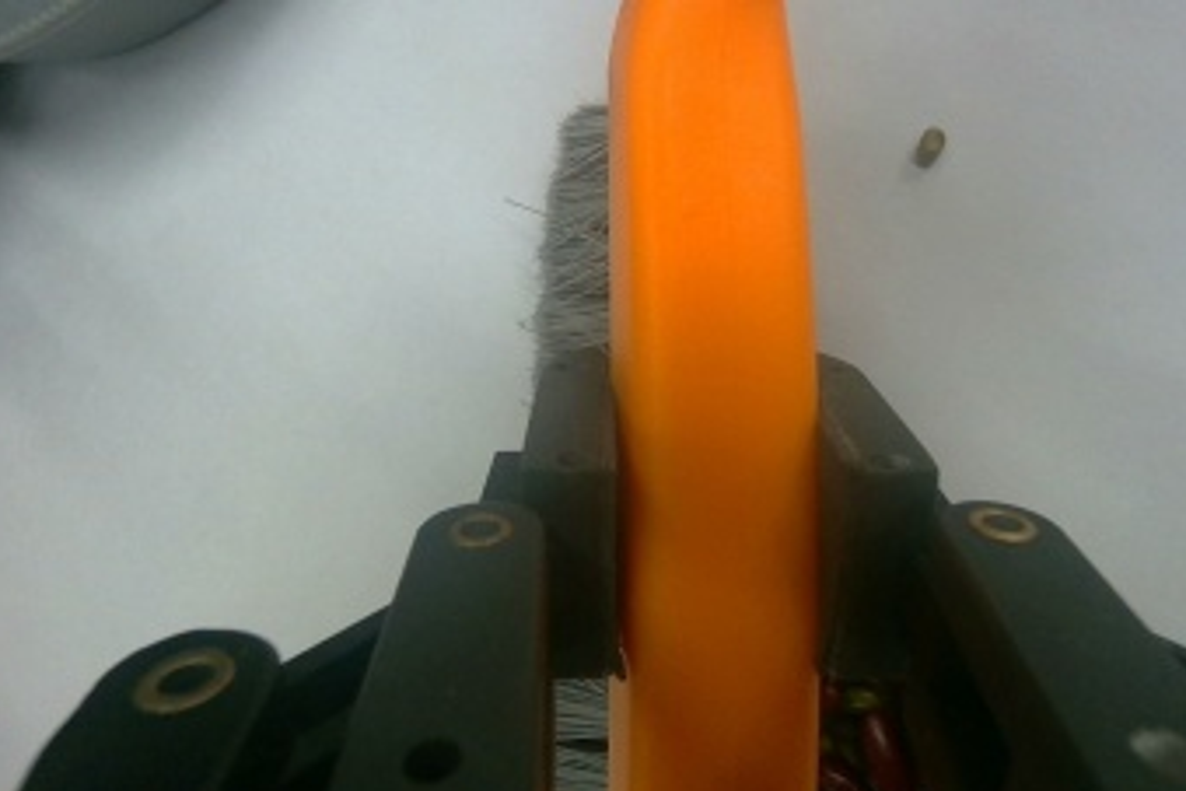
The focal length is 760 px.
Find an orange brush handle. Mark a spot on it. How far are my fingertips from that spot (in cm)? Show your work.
Where the fingertips would meet: pixel (699, 464), depth ≈ 11.2 cm
Orange brush handle: pixel (708, 253), depth ≈ 7.6 cm
Ahead = object depth − fingertip depth = 7.6 − 11.2 = -3.6 cm
Right of the fingertips ≈ -0.2 cm
Down from the fingertips ≈ -2.3 cm
Distance = √(ahead² + right² + down²) = √((-3.6)² + (-0.2)² + (-2.3)²) = 4.3 cm
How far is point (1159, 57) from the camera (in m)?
0.121
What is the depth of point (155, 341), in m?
0.185
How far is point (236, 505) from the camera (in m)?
0.170
